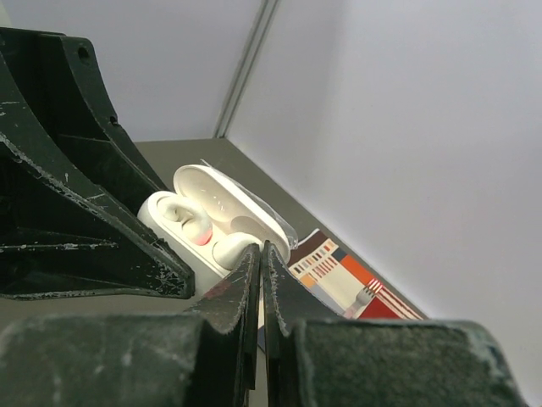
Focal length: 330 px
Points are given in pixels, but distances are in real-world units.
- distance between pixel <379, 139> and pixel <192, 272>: 63.4 cm
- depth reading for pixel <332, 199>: 78.6 cm
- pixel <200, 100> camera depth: 83.0 cm
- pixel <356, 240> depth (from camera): 76.6 cm
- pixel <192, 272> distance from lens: 14.1 cm
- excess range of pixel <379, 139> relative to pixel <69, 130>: 54.1 cm
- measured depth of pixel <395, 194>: 69.5 cm
